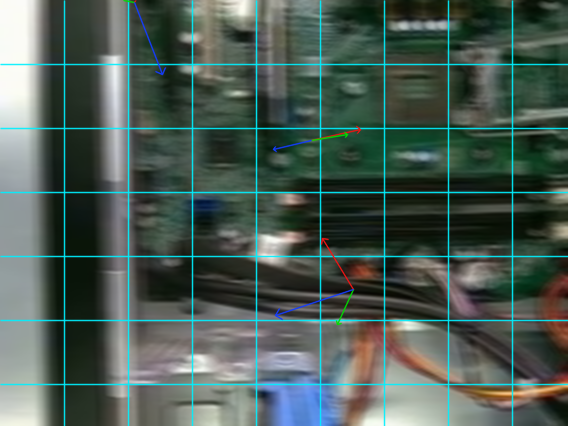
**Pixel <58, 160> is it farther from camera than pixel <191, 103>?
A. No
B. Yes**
A

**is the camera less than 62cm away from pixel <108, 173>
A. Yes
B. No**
A

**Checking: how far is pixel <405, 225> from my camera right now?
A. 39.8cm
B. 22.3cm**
A

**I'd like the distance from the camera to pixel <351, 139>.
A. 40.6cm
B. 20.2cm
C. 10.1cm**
A

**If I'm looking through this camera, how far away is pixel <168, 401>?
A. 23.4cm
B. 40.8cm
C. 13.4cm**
B

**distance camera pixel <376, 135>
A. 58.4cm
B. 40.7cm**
B

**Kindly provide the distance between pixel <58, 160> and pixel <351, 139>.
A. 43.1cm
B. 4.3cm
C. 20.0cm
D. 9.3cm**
C

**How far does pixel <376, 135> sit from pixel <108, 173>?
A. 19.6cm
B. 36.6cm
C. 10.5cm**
A

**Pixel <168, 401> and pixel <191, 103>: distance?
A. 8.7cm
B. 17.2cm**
B

